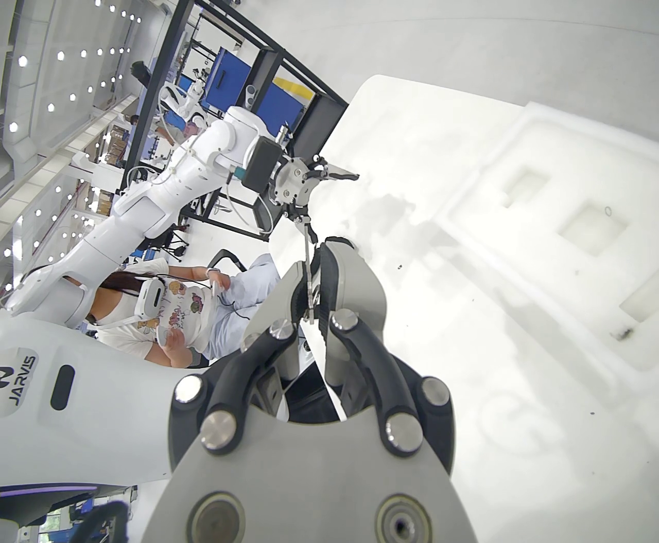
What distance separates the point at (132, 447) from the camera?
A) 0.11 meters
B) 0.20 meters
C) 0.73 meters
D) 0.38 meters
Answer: D)
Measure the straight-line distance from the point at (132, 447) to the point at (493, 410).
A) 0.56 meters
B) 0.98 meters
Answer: A)
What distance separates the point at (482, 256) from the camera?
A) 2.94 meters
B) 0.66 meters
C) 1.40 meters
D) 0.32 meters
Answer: D)
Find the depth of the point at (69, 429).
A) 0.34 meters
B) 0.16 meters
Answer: A)
